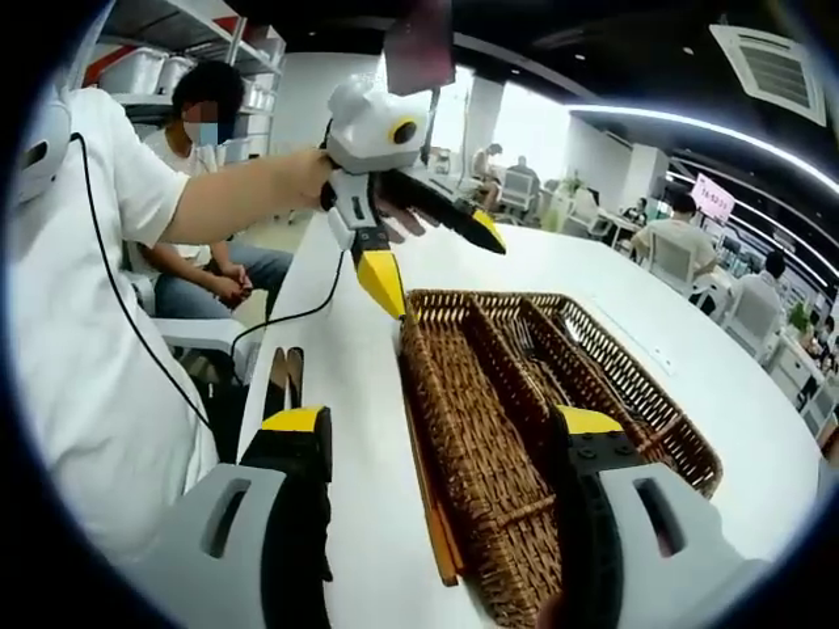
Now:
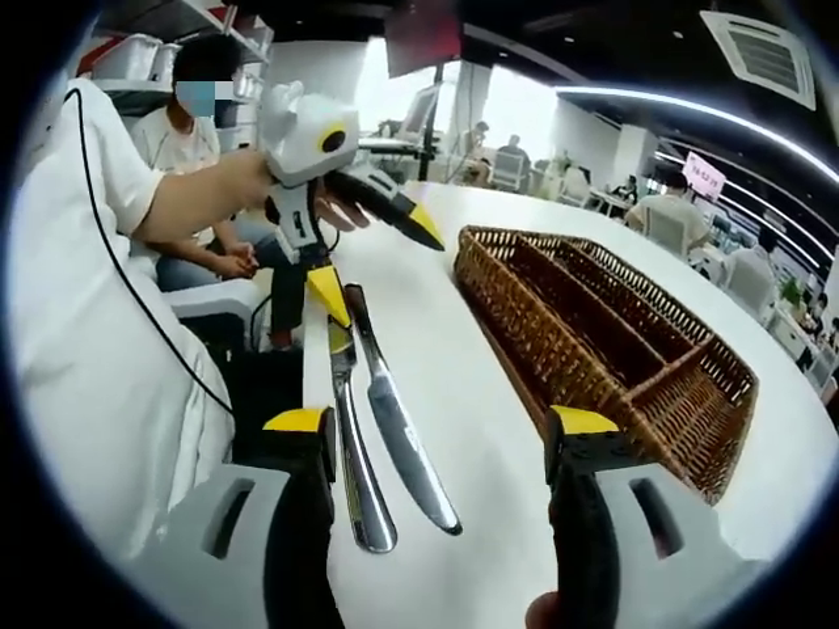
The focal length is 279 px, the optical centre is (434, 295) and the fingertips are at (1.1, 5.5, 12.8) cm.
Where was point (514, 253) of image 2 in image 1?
[468, 315]
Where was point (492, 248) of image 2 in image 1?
[444, 310]
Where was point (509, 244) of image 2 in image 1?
[463, 305]
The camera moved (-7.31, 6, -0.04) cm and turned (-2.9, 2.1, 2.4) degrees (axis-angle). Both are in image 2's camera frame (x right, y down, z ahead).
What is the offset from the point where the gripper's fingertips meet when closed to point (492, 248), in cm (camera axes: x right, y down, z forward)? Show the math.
Match in image 1: (444, 310)
Lens distortion: small
With the camera's turn undone = (444, 310) rotated by (2.9, -2.1, -2.4) degrees = (434, 296)
Parallax in x = 434 - 492 = -58 px
Pixels from centre = 434 - 434 = 0 px
Depth = (focal length * move right - pixels from centre * move ahead) / parallax = (279 * (-7.31) - 0 * (-0.04)) / (-58) = (-2039.49 - 0) / (-58) = -2039.49 / (-58) = 35.2 cm
Right of the camera ~ 7.5 cm
Down from the camera ~ -6.1 cm
Offset = (right, down, depth) - fingertips = (7.5, -6.1, 35.2) - (1.1, 5.5, 12.8) = (6.4, -11.6, 22.4) cm
Would closing now pinch that exact spot? no
